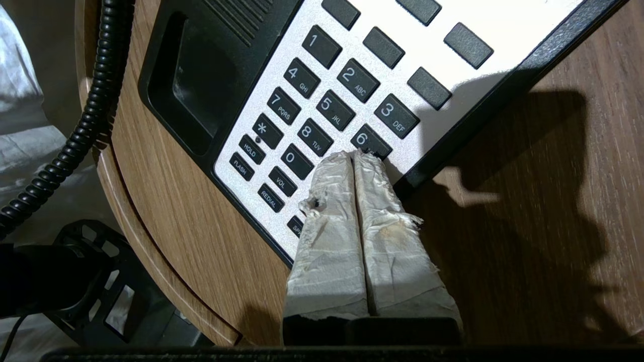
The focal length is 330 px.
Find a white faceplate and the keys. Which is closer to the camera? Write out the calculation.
White faceplate: at (507, 22), depth ≈ 9.7 cm
Keys: at (322, 108), depth ≈ 13.1 cm
Depths: 9.7 < 13.1
Closer to the camera: white faceplate
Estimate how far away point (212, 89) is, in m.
0.172
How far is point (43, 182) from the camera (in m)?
0.246
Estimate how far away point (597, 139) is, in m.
0.133
